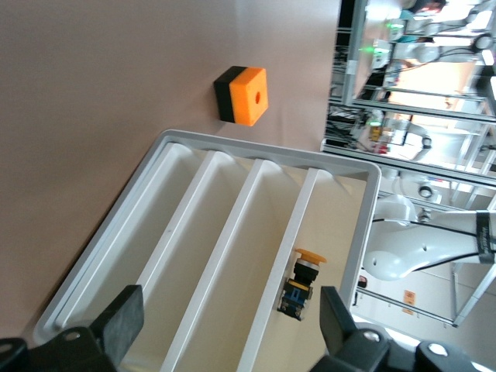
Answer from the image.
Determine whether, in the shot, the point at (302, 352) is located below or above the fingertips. In the shot, the point at (302, 352) is below the fingertips.
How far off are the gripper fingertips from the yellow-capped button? It measures 20.2cm.
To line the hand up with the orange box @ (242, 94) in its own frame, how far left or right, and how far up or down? Move 0.4cm to the left and 18.8cm up.
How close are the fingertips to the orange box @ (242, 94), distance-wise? The orange box is 39.4cm away.
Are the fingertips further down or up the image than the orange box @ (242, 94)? The fingertips are further down in the image.
